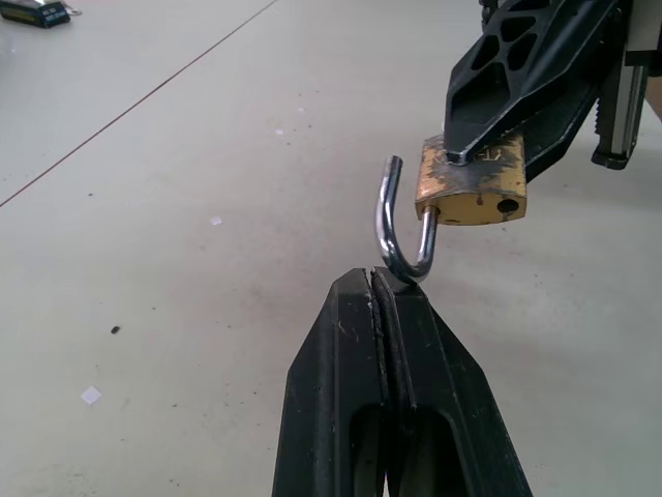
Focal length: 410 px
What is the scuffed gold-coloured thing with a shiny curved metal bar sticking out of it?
An open brass padlock
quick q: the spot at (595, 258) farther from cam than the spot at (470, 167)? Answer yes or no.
yes
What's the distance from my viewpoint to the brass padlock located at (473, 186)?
Estimated at 0.088 meters.
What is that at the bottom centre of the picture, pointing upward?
Black robot gripper fingers
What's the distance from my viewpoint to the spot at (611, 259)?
The spot at (611, 259) sits about 0.208 meters away.
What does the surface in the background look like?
A pale, flat surface with small specks and a thin dark red line
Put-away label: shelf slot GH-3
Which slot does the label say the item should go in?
It should go in shelf slot GH-3.
